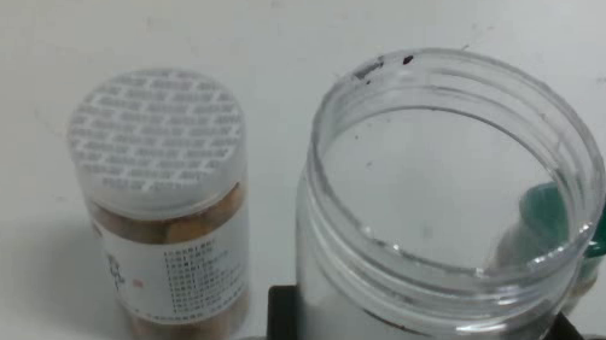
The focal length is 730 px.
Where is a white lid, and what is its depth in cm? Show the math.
Position in the image: (157, 135)
Opposite edges: (69, 144), (243, 144)
Apparent size = 243 - 69 = 174 px
Physical size ≈ 6.1 cm
Distance from the camera = focal length * physical size / apparent size = 730 * 6.1 / 174 = 25.6 cm
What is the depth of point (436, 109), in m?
0.179
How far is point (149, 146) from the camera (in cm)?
26.1
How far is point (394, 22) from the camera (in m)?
0.496
